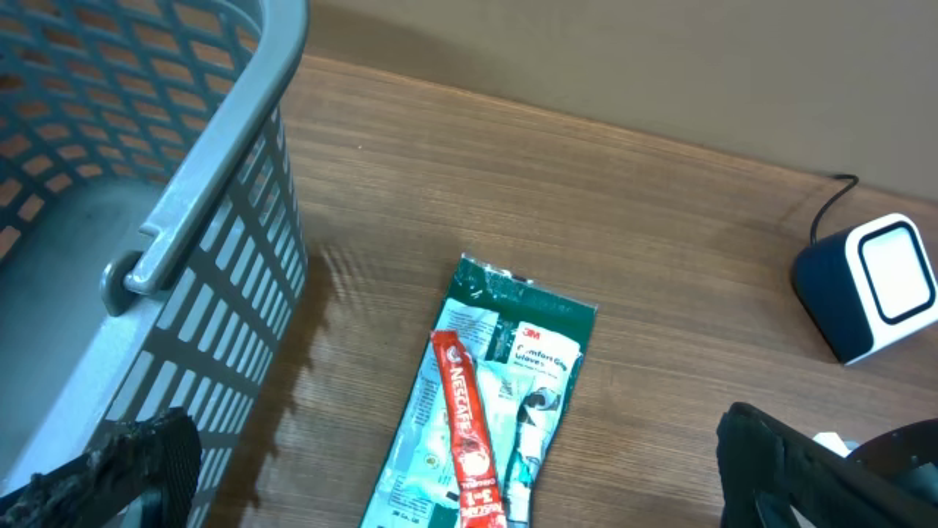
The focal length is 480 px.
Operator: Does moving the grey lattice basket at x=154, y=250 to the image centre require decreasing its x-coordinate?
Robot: No
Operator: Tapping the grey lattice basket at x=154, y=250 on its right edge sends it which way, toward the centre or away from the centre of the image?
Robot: Away from the centre
